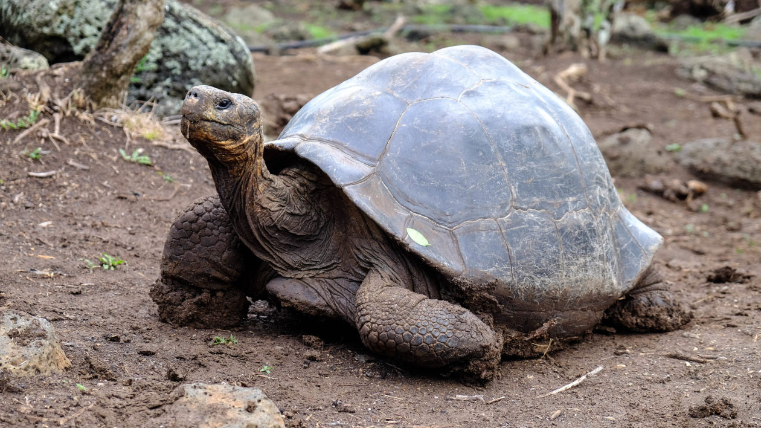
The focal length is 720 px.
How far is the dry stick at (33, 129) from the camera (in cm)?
541.0
